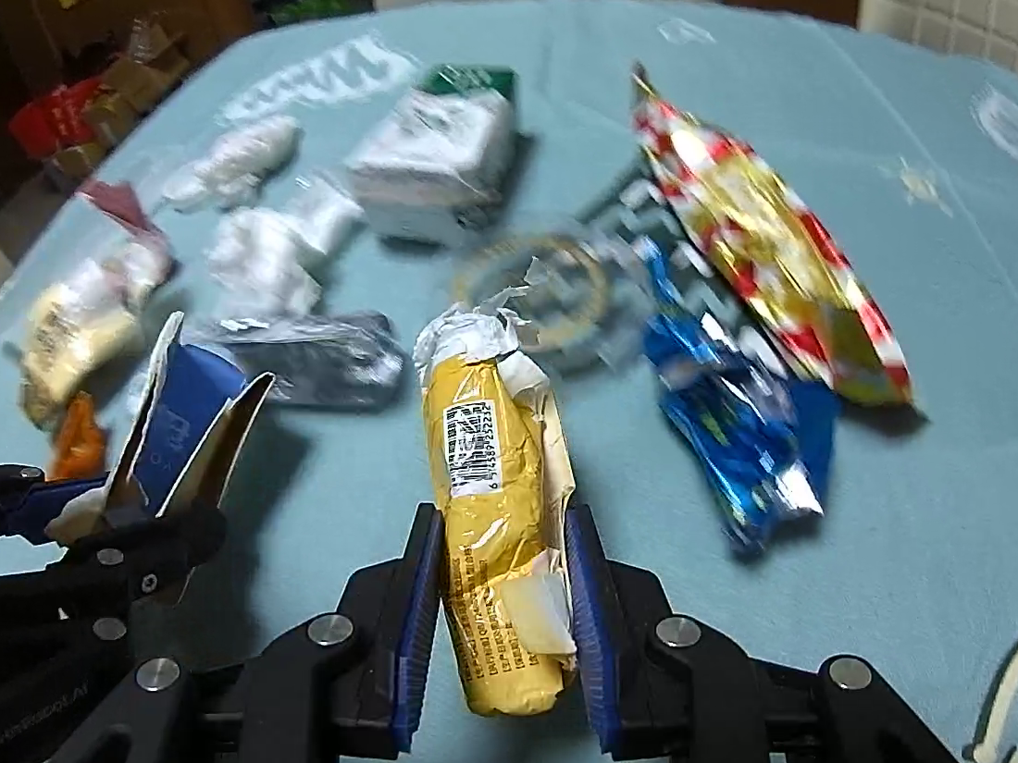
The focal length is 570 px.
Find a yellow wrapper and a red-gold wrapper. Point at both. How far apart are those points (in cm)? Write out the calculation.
Yellow wrapper: pixel (484, 441), depth ≈ 11.7 cm
Red-gold wrapper: pixel (741, 215), depth ≈ 22.4 cm
Offset across the image ≈ 13.8 cm
Depth offset = 22.4 − 11.7 = 10.7 cm
Total distance = √(offset across the image² + depth offset²) = √(13.8² + 10.7²) = 17.5 cm
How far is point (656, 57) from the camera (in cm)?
34.4
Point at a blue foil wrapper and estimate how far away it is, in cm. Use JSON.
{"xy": [757, 428], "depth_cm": 14.7}
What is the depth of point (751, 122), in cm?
28.4
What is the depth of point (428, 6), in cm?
47.0
